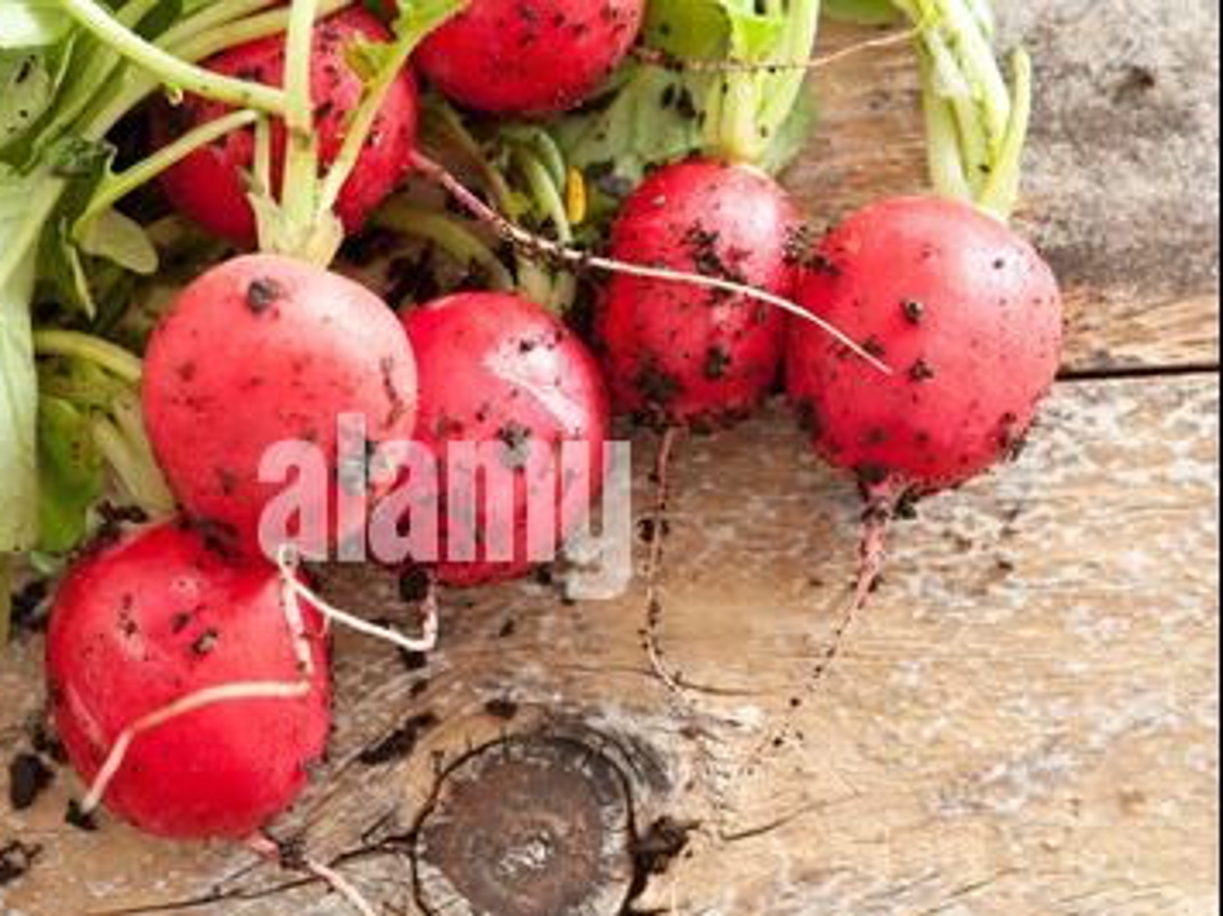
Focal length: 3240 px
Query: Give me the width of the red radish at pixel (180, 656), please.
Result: 31 millimeters.
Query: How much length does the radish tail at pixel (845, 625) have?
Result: 39 millimeters.
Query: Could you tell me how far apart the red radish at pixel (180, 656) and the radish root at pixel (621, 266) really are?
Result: 64 millimeters.
